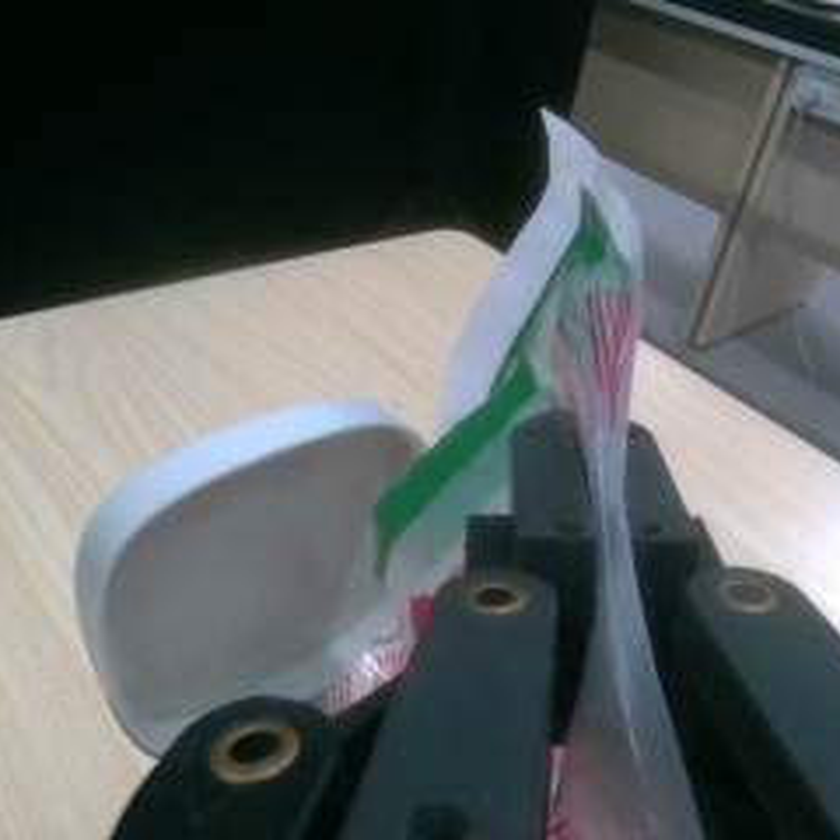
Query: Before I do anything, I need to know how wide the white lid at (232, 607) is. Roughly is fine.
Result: About 6cm.
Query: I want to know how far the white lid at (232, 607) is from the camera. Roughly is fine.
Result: About 16cm.
